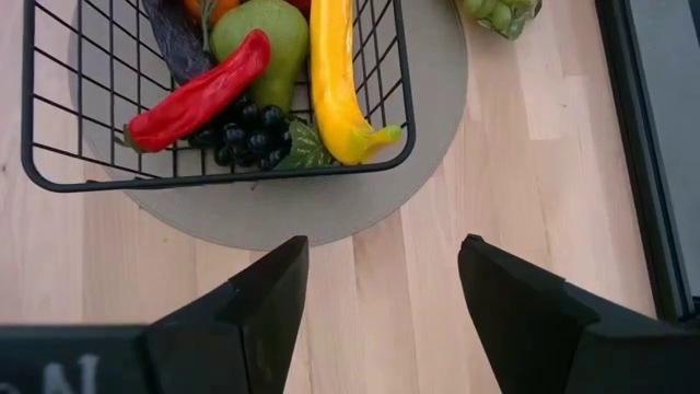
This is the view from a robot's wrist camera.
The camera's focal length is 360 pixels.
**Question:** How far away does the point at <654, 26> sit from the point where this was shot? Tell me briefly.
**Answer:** Looking through the camera, the point at <654, 26> is about 0.383 meters away.

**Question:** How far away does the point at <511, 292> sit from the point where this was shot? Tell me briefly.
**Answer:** Looking through the camera, the point at <511, 292> is about 0.077 meters away.

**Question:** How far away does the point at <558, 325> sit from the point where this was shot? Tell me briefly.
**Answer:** Looking through the camera, the point at <558, 325> is about 0.062 meters away.

